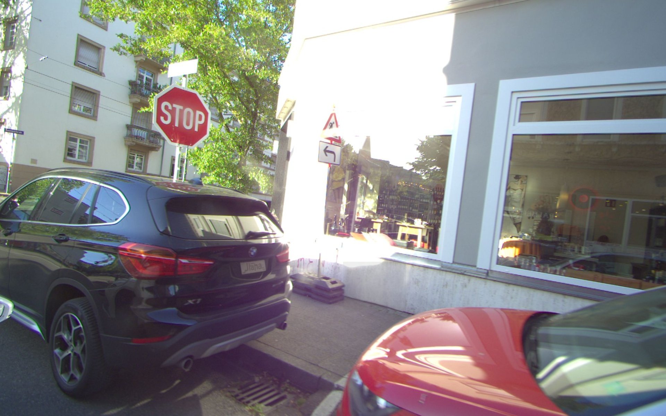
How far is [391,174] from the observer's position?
647 inches

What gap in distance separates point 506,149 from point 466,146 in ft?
1.70

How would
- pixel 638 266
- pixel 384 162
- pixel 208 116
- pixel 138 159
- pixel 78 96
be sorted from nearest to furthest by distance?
pixel 208 116 < pixel 638 266 < pixel 384 162 < pixel 78 96 < pixel 138 159

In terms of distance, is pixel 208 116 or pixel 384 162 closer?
pixel 208 116

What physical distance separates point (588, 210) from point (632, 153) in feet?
6.11

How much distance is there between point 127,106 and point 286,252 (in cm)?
2937

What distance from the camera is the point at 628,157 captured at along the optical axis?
7104 millimetres

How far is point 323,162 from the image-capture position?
5.27 meters

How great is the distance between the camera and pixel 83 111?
24.1m

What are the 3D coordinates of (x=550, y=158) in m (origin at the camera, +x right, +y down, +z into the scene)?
(5.13, -1.33, 8.13)

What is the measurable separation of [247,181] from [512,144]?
1112 centimetres

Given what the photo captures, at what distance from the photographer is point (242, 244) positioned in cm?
272

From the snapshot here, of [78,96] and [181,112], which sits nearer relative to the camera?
[181,112]

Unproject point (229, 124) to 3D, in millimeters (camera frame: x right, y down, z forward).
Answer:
(-4321, -3655, 14039)

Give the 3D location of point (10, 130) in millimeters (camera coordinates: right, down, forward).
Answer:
(-20066, -5151, 21187)

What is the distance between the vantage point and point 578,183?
8.42 metres

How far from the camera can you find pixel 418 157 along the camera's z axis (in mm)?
10013

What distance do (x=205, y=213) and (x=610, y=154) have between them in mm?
8116

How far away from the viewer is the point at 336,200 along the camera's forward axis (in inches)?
253

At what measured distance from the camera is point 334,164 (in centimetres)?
549

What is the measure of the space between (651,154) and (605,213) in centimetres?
182

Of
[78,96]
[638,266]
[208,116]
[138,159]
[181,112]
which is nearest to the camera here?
[181,112]

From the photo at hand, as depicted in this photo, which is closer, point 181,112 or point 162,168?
point 181,112
